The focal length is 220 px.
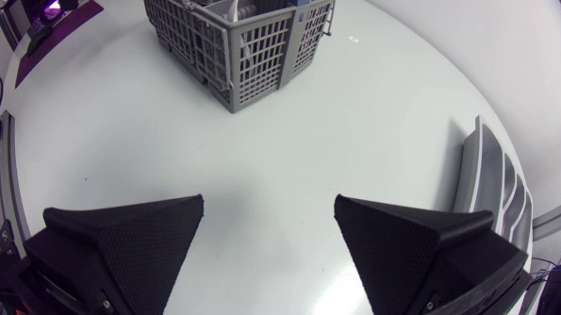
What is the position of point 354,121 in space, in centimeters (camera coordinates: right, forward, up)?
(9.2, 25.5, 4.5)

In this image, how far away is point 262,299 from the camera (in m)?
0.16

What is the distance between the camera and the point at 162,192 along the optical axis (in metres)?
0.19

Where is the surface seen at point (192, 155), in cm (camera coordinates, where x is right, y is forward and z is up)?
(-9.0, 20.7, 0.2)

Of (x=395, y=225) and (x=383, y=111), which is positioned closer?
(x=395, y=225)

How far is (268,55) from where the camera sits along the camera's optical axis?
0.18 metres

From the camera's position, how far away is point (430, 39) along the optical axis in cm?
42.4

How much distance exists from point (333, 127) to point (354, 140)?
3.0 centimetres

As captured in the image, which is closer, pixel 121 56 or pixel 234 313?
pixel 234 313

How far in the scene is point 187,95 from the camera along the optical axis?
0.24 meters

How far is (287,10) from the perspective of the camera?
0.14 metres

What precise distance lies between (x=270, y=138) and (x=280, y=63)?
80mm

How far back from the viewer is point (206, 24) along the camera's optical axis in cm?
13.4

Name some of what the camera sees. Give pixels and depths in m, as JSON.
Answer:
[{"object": "basket", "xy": [233, 34], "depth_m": 0.133}]

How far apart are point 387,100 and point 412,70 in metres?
0.14

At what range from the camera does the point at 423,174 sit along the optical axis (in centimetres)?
23.9

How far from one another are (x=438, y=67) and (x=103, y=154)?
0.65 meters

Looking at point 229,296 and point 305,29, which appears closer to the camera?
point 229,296
